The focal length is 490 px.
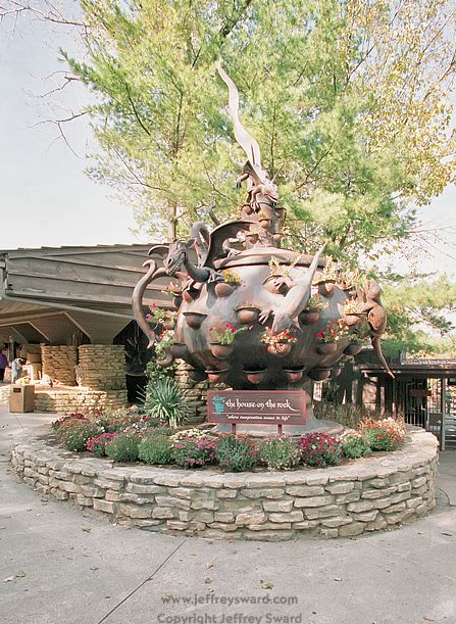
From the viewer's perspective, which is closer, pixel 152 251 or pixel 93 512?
pixel 93 512

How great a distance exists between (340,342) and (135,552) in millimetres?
4177

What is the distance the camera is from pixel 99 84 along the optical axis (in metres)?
12.3

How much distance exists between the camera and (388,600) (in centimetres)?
376

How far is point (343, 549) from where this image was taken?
4774mm

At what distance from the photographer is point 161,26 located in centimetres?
1355

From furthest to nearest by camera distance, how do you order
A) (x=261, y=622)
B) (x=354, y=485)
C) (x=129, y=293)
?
(x=129, y=293)
(x=354, y=485)
(x=261, y=622)

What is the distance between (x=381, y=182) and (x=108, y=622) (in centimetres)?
966

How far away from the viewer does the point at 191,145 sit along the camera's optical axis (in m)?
13.3

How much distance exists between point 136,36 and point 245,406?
11209 millimetres

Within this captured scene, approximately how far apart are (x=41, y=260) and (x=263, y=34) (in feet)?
25.7

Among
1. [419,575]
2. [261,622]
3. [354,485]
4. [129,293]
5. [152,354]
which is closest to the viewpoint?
[261,622]

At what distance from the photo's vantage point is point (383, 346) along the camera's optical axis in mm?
10708

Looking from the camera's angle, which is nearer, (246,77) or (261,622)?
(261,622)

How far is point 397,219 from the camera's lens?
1128 centimetres

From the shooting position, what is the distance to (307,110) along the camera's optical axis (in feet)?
41.0

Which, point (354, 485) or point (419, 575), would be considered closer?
point (419, 575)

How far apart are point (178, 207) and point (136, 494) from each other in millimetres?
11729

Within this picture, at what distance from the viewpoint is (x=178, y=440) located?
6557 millimetres

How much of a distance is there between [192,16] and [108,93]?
3622 mm

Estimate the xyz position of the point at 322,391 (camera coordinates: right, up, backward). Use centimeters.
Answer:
(273, -230, -1408)

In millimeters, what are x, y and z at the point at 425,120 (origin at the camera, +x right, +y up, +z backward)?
(4803, 4652, -11931)

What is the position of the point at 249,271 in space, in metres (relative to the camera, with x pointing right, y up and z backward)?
(0.31, 0.58, -7.03)
